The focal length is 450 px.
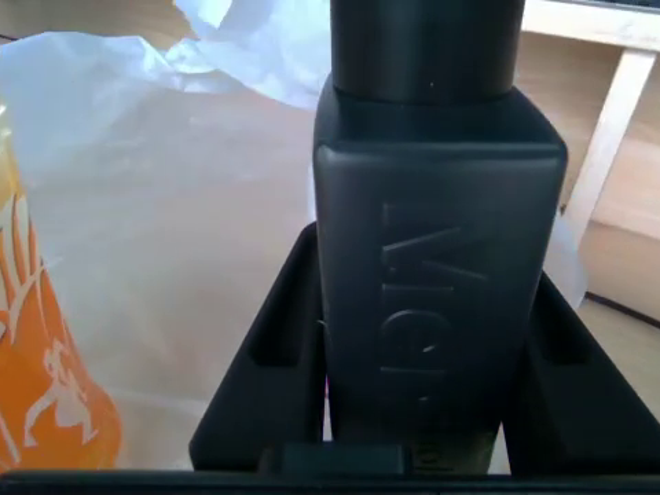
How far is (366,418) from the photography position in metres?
0.087

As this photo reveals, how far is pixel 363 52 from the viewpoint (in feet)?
0.210

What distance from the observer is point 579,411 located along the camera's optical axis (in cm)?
6.8

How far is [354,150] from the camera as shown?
0.059 meters

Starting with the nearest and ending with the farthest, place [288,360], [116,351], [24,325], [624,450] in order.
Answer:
[624,450] < [288,360] < [24,325] < [116,351]

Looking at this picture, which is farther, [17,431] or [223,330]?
[223,330]

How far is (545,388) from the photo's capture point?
0.236 feet

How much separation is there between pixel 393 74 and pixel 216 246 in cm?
23.7

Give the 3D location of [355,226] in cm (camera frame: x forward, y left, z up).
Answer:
(6.3, -0.4, 0.3)

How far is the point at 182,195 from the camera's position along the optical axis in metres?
0.315

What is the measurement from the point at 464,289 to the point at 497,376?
0.022m

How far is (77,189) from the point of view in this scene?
0.314 metres

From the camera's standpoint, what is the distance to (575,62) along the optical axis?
316mm

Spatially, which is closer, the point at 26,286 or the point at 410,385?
the point at 410,385

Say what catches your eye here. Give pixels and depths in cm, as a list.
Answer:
- juice bottle (3, 330): 12.1 cm
- dark bottle (432, 296): 6.9 cm

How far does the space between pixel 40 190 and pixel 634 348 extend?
0.395 meters

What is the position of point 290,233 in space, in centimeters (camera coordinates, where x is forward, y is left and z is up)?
(29.9, 2.5, 0.9)

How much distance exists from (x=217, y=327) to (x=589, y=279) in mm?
260
